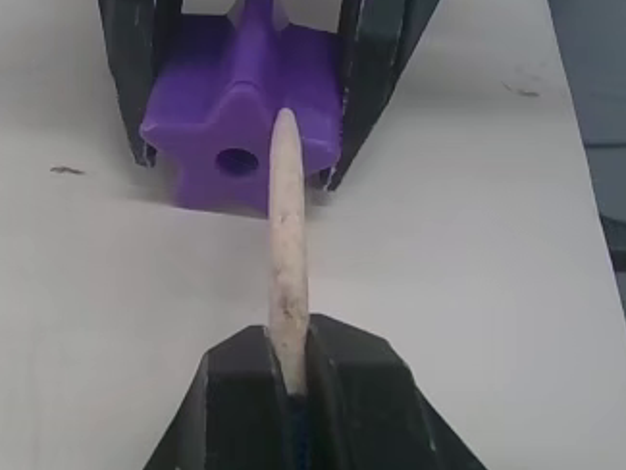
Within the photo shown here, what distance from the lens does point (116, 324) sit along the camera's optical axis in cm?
12.6

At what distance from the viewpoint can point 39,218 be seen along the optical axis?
0.14 meters

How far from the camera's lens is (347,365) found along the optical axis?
7.7 centimetres

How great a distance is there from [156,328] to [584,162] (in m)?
0.10

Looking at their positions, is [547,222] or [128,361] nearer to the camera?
[128,361]

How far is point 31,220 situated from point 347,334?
0.07 m

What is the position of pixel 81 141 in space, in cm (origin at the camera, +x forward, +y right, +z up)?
(14.7, -4.6, 1.9)

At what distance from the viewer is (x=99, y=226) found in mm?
137

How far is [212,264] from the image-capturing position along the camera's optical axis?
136 millimetres

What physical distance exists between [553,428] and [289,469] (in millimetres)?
78

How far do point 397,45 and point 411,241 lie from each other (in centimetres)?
3.6

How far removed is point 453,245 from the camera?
147 millimetres

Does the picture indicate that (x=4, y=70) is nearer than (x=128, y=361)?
No

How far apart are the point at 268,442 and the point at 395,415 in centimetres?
1.2

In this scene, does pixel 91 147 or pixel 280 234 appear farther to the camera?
pixel 91 147

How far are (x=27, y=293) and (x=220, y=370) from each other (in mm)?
65

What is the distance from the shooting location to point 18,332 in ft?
0.40

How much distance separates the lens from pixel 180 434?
0.07 m

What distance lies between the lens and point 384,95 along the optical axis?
134mm

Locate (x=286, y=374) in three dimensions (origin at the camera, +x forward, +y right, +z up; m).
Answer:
(0.088, -0.003, -0.016)

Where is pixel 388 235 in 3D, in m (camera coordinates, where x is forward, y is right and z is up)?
(0.145, 0.014, 0.000)
